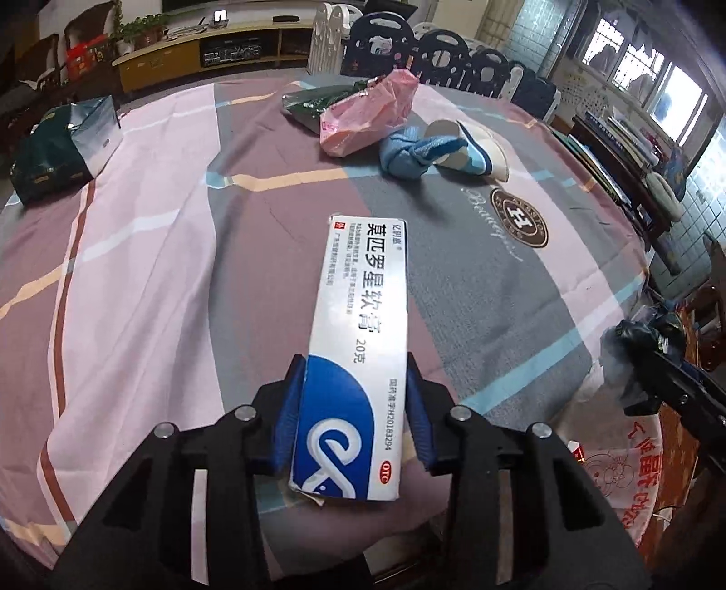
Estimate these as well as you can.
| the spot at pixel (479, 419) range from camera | 7 cm. |
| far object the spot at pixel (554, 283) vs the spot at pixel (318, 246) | The spot at pixel (554, 283). |
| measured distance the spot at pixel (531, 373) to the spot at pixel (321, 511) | 16 cm. |
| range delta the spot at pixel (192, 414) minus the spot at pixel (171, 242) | -4 cm. |
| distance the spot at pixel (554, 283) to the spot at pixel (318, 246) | 22 cm. |
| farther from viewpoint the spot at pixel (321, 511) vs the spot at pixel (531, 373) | The spot at pixel (531, 373). |
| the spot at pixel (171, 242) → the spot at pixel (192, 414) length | 11 cm. |
